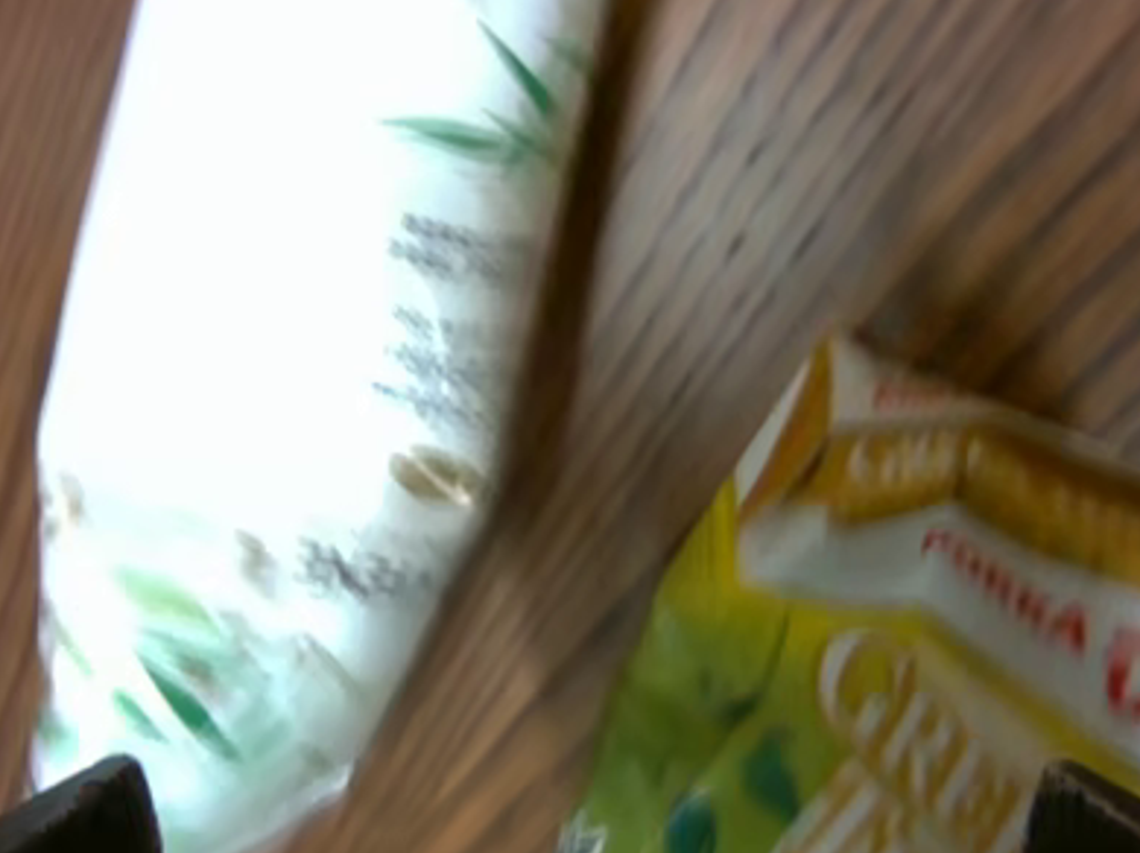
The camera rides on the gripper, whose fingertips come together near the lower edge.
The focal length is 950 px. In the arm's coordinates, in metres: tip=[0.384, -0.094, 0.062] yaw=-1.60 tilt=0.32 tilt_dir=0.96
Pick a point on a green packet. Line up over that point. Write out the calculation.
Green packet: pixel (960, 611)
Spot straight below the gripper: (691, 585)
Offset right in the image ~ 0.037 m
Offset up in the image ~ 0.015 m, after correcting for the viewing angle (in raw pixels, the point is below the landing spot)
Image right, in the arm's axes = (cos(yaw), sin(yaw)) = (cos(-1.60), sin(-1.60)) = (-0.029, -1.000)
Image up, in the arm's axes = (-sin(yaw), cos(yaw)) = (1.000, -0.029)
Move = offset right * image right + offset up * image up = 0.037 * (-0.029, -1.000) + 0.015 * (1.000, -0.029) = (0.014, -0.037) m
Target = tip + move = (0.384, -0.094) + (0.014, -0.037) = (0.398, -0.131) m
Distance to move = sqrt(0.014**2 + (-0.037)**2) = 0.040 m
Lined up before moving (within 0.02 m)? 0.040 >= 0.02, so no
